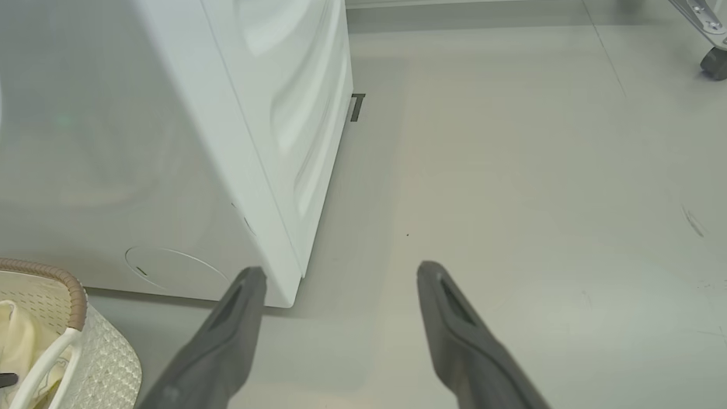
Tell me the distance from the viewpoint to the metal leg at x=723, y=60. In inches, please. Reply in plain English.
Maybe 24.6 inches.

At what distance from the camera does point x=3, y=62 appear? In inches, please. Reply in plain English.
Roughly 7.7 inches from the viewpoint.

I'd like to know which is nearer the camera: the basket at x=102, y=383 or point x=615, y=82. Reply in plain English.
The basket at x=102, y=383, it seems.

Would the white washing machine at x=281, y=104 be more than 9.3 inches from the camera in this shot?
Yes

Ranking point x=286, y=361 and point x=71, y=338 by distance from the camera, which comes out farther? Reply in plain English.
That's point x=286, y=361.

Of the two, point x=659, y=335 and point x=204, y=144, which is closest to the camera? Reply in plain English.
Point x=204, y=144, by the look of it.

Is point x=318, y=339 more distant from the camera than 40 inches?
No

